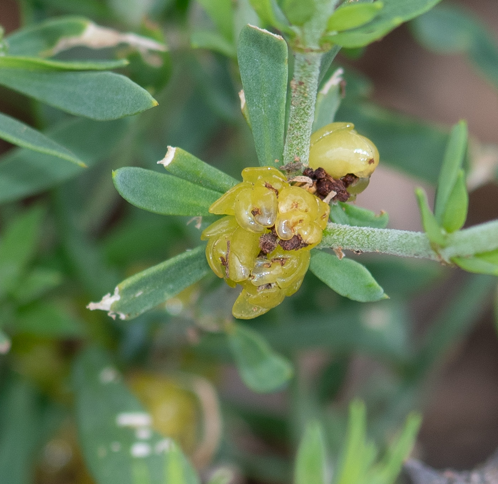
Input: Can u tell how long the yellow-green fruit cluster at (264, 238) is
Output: 0.011 m
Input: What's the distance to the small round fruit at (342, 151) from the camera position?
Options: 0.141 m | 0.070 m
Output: 0.070 m
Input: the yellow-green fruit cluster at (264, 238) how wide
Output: 0.008 m
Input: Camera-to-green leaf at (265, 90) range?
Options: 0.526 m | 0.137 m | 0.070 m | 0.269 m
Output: 0.070 m
